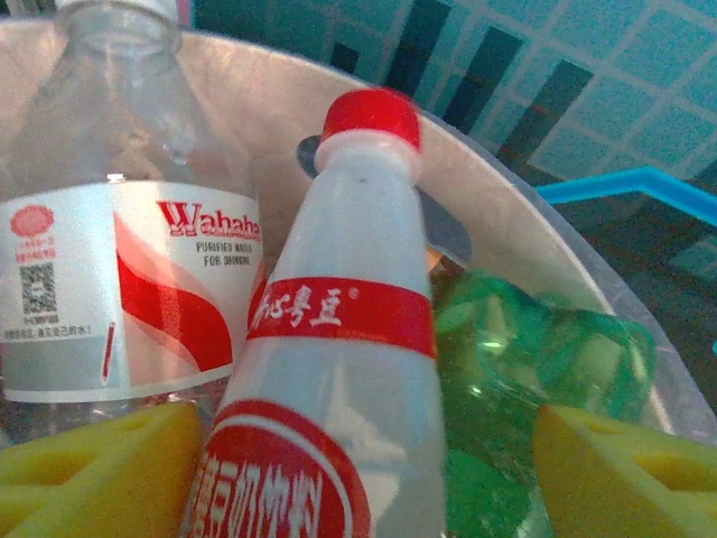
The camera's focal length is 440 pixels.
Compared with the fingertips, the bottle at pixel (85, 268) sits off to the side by 0.061 meters left.
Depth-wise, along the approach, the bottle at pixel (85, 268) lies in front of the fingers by 0.016 meters.
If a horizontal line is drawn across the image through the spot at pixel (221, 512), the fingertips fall above it.
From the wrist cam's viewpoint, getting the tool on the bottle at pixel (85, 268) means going up.
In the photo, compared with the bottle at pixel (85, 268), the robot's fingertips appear lower.
